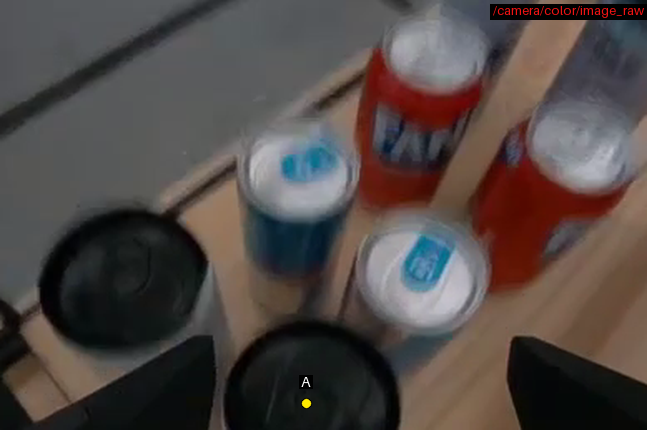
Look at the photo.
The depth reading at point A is 0.16 metres.
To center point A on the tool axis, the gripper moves 0.02 metres to the left and 0.04 metres down.
